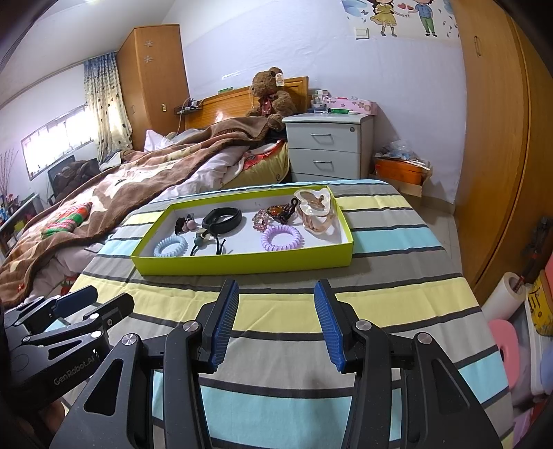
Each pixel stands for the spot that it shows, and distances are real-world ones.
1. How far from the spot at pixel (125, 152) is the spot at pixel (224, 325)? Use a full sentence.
The distance of the spot at pixel (224, 325) from the spot at pixel (125, 152) is about 275.4 centimeters.
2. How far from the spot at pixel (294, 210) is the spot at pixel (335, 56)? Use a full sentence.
The distance of the spot at pixel (335, 56) from the spot at pixel (294, 210) is about 137.1 centimeters.
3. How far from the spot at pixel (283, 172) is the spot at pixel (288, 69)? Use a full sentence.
The distance of the spot at pixel (288, 69) from the spot at pixel (283, 172) is about 88.1 centimeters.
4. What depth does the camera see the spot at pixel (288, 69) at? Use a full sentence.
The camera sees the spot at pixel (288, 69) at a depth of 122.2 centimeters.
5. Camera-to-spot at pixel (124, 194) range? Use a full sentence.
Relative to the camera, the spot at pixel (124, 194) sits at a depth of 67.4 centimeters.
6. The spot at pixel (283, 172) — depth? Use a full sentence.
The photo places the spot at pixel (283, 172) at a depth of 110.0 centimeters.
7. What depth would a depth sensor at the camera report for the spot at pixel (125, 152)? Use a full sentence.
In this image, the depth of the spot at pixel (125, 152) is roughly 195.3 centimeters.
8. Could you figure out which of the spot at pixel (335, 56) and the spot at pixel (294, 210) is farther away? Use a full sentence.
Of the spot at pixel (335, 56) and the spot at pixel (294, 210), the more remote from the camera is the spot at pixel (335, 56).
